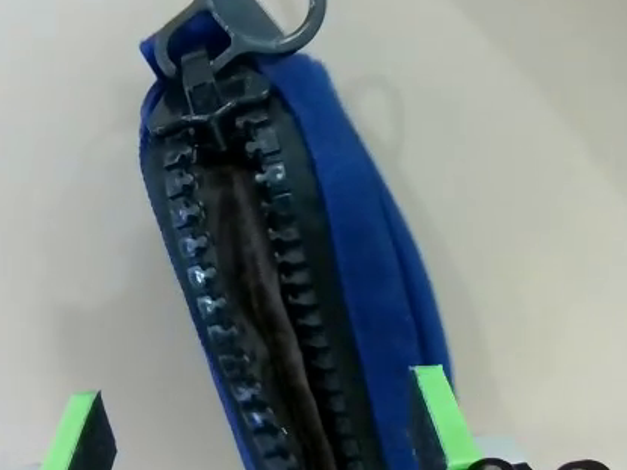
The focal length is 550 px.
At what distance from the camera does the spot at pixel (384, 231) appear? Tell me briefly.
The camera is 15.2 centimetres from the spot at pixel (384, 231).
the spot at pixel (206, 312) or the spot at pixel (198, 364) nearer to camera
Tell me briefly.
The nearer one is the spot at pixel (206, 312).
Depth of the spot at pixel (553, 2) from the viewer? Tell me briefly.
The camera is 22.9 centimetres from the spot at pixel (553, 2).
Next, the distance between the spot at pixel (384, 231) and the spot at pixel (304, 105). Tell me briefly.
It comes to 4.1 centimetres.
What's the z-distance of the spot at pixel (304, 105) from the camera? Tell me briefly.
Close to 14.5 centimetres.
